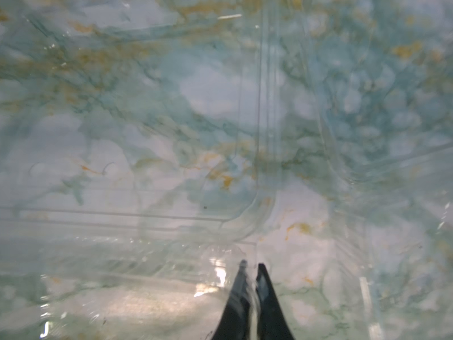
The container at (120, 115) is located 0.14m from the end effector's fingertips.
